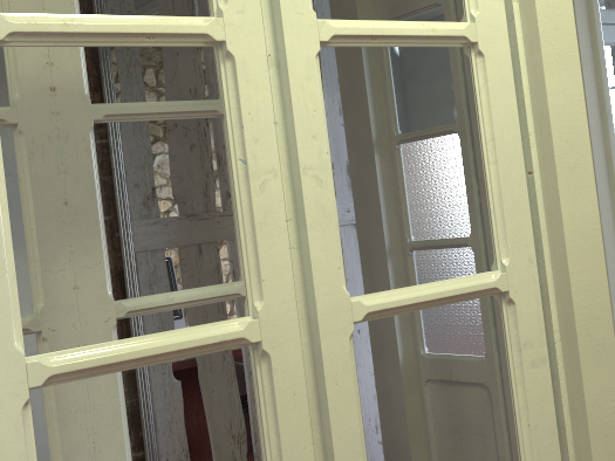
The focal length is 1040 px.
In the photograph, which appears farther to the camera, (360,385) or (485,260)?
(360,385)

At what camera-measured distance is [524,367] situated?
1.80 m

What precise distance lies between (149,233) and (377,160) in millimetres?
938

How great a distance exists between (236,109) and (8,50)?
897 millimetres

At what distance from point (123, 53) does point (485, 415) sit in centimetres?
195

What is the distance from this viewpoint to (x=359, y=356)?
4.56 metres

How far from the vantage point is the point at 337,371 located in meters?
1.58

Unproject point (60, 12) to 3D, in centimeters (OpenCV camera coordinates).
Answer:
(-53, -47, 227)

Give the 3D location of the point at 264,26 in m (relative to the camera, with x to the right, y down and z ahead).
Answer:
(-0.07, -0.31, 1.57)

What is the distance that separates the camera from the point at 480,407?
3916 millimetres

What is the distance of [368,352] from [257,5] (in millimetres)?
3195

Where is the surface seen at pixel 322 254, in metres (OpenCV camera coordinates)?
(0.02, 0.04, 1.57)

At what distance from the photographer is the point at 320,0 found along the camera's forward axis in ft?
14.9

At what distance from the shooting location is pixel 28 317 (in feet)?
7.22

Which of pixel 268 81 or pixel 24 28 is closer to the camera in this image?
pixel 24 28

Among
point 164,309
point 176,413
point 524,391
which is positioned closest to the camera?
point 524,391

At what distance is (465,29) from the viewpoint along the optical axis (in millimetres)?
1765

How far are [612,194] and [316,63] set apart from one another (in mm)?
1912

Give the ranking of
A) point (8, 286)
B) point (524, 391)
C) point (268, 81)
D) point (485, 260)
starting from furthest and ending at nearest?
point (485, 260)
point (524, 391)
point (268, 81)
point (8, 286)

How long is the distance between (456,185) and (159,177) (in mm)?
3710

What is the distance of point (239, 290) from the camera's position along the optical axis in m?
2.47

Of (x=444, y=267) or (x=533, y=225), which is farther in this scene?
(x=444, y=267)

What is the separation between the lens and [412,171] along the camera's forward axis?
4.09 m
